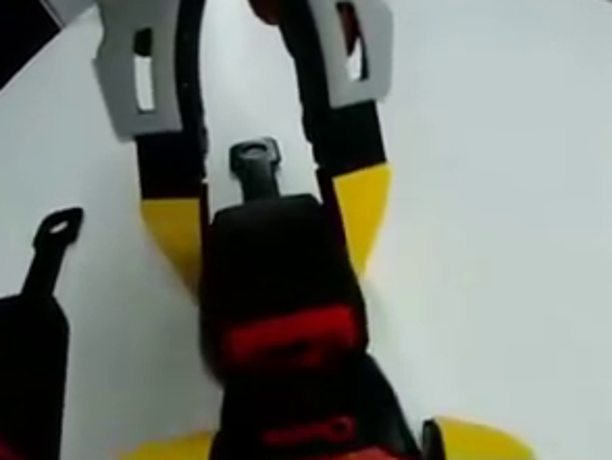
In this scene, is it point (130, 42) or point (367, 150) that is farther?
point (367, 150)

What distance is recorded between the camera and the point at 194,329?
0.521 feet

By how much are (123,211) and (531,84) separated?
1.048 ft

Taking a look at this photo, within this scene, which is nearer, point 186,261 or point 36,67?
point 186,261

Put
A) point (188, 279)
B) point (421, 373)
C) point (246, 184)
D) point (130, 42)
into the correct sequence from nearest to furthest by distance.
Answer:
point (130, 42) → point (421, 373) → point (188, 279) → point (246, 184)

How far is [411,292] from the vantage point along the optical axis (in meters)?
0.164

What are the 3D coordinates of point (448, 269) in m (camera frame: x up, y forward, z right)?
(-0.016, 0.172, 0.058)

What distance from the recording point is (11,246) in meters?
0.208

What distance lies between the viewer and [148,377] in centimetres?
14.4

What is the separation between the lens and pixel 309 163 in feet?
0.789

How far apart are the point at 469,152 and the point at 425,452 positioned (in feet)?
0.607

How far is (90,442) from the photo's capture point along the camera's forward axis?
123 mm

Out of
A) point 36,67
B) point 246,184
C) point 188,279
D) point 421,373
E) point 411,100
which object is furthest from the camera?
point 36,67

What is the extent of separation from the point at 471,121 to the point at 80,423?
272 mm

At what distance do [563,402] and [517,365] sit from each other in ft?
0.071

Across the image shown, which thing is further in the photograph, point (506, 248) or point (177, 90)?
point (506, 248)

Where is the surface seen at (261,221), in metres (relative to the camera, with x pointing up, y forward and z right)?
(0.003, 0.160, -0.016)

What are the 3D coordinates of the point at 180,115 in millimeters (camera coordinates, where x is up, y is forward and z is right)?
(35, 128, -39)

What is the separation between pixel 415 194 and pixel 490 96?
0.477 ft

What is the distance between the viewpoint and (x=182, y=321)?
0.163m

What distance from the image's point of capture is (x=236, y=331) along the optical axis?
12.1cm

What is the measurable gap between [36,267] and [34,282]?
12mm

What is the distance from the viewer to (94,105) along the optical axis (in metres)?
0.355
